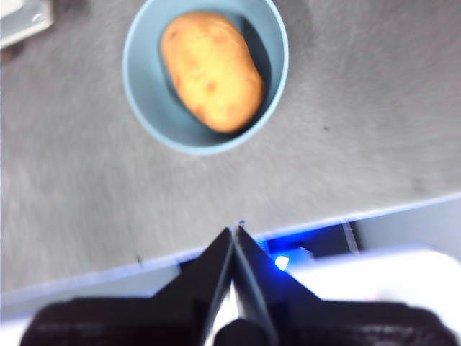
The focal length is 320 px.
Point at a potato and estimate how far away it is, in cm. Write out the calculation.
Location: (212, 70)
Opposite edges: (174, 87), (250, 54)
Size in the image = sqrt((250 - 174)^2 + (87 - 54)^2) = 83 px
Physical size ≈ 5.9 cm
Depth = focal length * physical size / size in the image = 320 * 5.9 / 83 = 22.7 cm
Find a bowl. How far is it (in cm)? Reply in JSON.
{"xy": [145, 94], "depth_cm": 24.8}
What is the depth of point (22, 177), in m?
0.342
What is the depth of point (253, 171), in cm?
27.4
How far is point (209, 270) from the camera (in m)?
0.093
